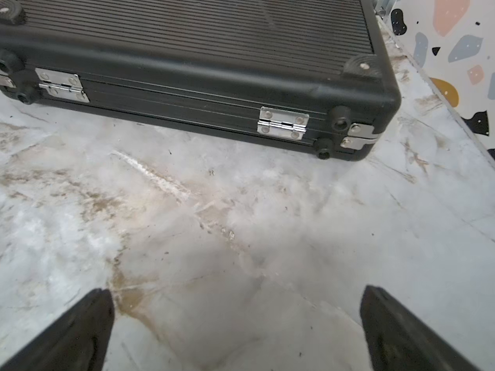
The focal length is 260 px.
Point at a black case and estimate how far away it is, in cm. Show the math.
Position in the image: (234, 45)
Edges: (1, 0), (393, 73)
Span in pixels = sqrt((393 - 1)^2 + (73 - 0)^2) = 399 px
Physical span ≈ 27.8 cm
Distance = focal length * physical span / span in pixels = 260 * 27.8 / 399 = 18.1 cm
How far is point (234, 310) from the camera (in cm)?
14.2
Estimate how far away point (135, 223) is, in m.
0.17
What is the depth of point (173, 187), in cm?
18.4
